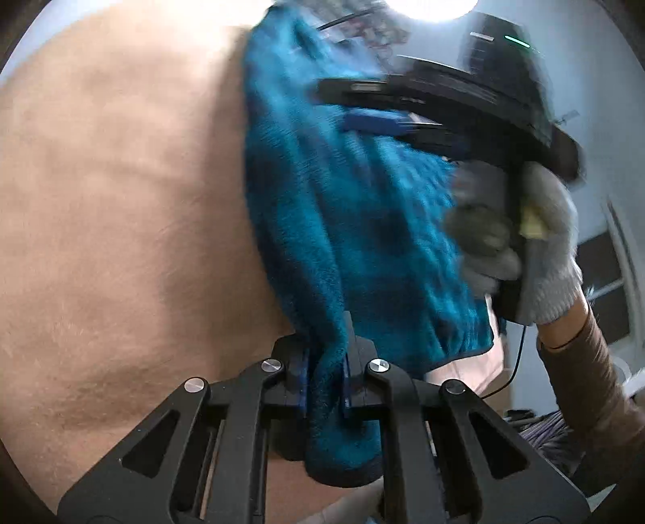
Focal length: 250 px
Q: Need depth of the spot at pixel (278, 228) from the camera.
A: Roughly 11 centimeters
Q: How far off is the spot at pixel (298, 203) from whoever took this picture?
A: Roughly 12 centimeters
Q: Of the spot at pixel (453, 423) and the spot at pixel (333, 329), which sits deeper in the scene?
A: The spot at pixel (333, 329)
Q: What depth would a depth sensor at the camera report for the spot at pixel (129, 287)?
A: Roughly 8 centimeters
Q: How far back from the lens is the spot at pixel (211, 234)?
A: Roughly 11 centimeters
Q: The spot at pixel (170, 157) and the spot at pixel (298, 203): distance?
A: Roughly 7 centimeters
